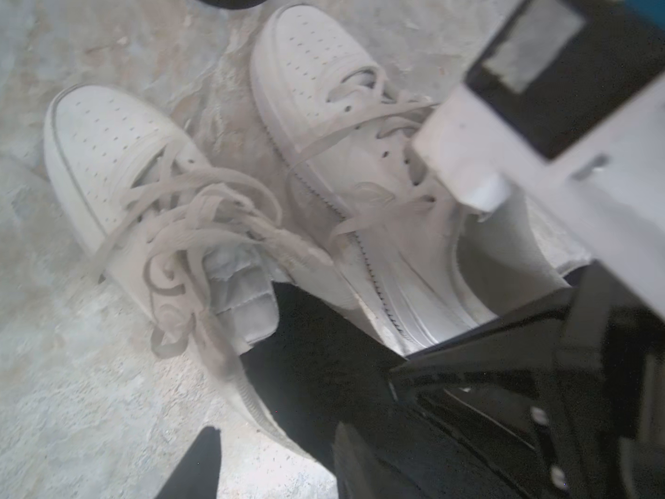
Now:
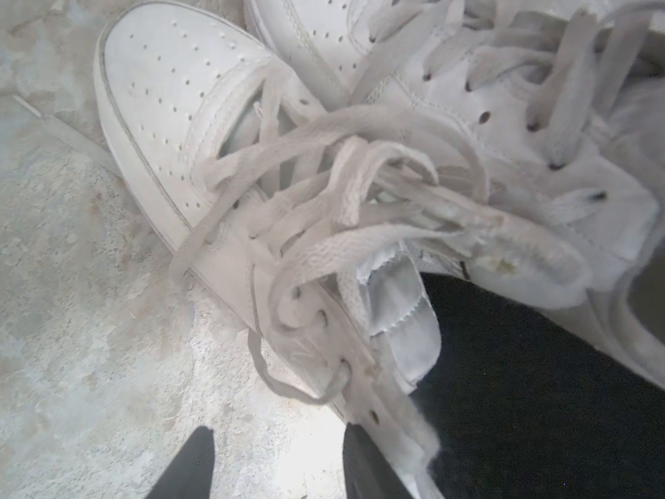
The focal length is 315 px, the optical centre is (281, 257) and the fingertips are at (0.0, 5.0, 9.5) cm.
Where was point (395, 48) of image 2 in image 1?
[340, 108]
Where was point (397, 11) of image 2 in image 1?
[343, 87]
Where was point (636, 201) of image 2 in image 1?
[447, 202]
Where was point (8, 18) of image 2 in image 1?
[85, 43]
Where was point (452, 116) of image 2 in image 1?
[369, 151]
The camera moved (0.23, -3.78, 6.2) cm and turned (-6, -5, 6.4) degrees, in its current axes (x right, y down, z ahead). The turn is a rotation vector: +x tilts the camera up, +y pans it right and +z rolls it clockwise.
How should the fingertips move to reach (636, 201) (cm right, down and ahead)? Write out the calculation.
In image 1: (447, 202)
Lens distortion: small
With the camera's turn undone = (447, 202) rotated by (6, 5, -6.4) degrees = (479, 142)
Parallax in x = 479 − 636 = -157 px
Pixels from centre = 479 − 281 = 198 px
Depth = (focal length × move right − pixels from centre × move ahead) / parallax = (315 × 0.23 − 198 × 6.2) / (-157) = (72.45 − 1227.6) / (-157) = -1155.15 / (-157) = 7.4 cm
Right of the camera = (x − centre x) × depth / focal length = (636 − 281) × 7.4 / 315 = 8.3 cm
Down from the camera = (y − centre y) × depth / focal length = (201 − 257) × 7.4 / 315 = -1.3 cm
From the fingertips = (right, down, depth) − fingertips = (8.3, -1.3, 7.4) − (0.0, 5.0, 9.5) = (8.3, -6.3, -2.1) cm
If I closed now, would that point be between the fingertips? no
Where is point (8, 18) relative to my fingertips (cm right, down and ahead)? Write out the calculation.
In image 1: (85, 43)
Lens distortion: small
With the camera's turn undone = (85, 43) rotated by (6, 5, -6.4) degrees = (84, 28)
Parallax in x = 84 − 8 = 76 px
Pixels from centre = 84 − 281 = -197 px
Depth = (focal length × move right − pixels from centre × move ahead) / parallax = (315 × 0.23 − (-197) × 6.2) / 76 = (72.45 − (-1221.4)) / 76 = 1293.85 / 76 = 17.0 cm
Right of the camera ≈ -14.7 cm
Down from the camera ≈ -12.1 cm
From the fingertips = (right, down, depth) − fingertips = (-14.7, -12.1, 17.0) − (0.0, 5.0, 9.5) = (-14.7, -17.1, 7.5) cm
If I closed now, would that point be between the fingertips? no
